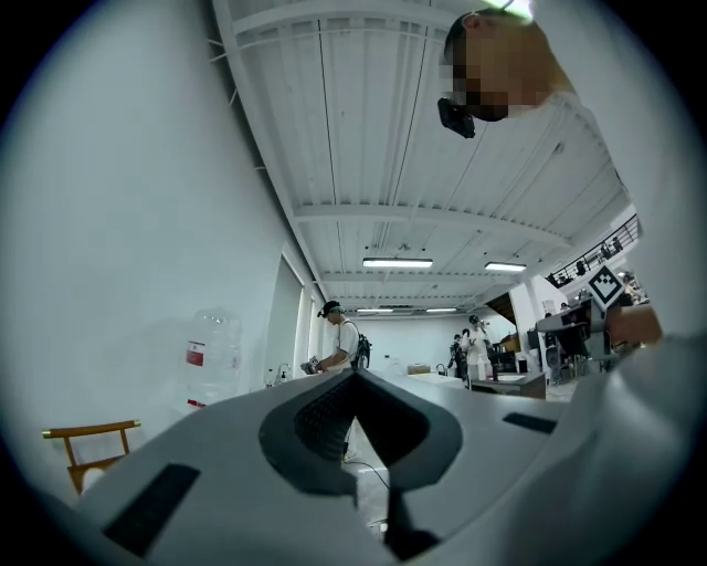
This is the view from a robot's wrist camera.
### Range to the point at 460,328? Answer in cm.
475.3

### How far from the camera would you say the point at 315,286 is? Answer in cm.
440.9

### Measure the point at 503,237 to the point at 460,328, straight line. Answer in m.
3.354

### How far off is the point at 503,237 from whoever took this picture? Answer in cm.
244.0

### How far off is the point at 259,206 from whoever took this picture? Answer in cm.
148.5

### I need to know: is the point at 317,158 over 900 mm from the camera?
yes

